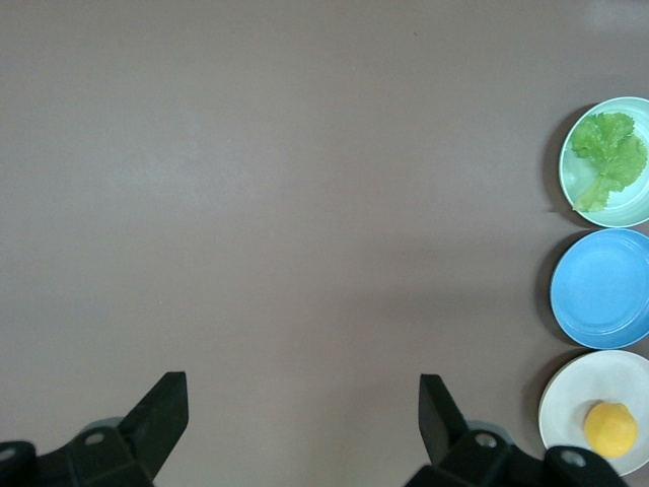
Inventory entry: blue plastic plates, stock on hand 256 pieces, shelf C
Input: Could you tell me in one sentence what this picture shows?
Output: Two black gripper fingers reach in from the bottom over a plain greyish surface, with three dishes along the right side: a pale green one holding a lettuce leaf, an empty blue one and a white one holding a lemon.
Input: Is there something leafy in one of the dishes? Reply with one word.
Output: Yes
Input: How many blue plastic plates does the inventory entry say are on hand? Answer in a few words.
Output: 256 pieces
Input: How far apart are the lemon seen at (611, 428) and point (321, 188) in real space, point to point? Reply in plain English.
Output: Straight-line distance, the lemon seen at (611, 428) to point (321, 188): 601mm.
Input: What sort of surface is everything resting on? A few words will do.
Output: A plain greyish-beige surface
